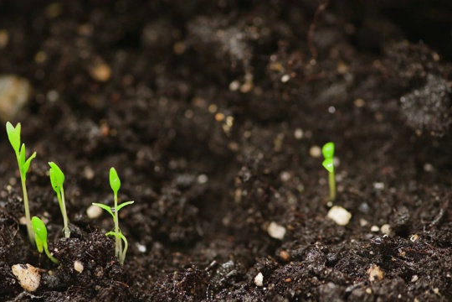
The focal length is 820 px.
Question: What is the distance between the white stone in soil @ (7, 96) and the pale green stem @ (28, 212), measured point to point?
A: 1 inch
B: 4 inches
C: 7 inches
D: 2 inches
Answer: D

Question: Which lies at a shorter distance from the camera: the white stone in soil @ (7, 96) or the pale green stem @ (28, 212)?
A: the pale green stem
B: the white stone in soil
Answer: A

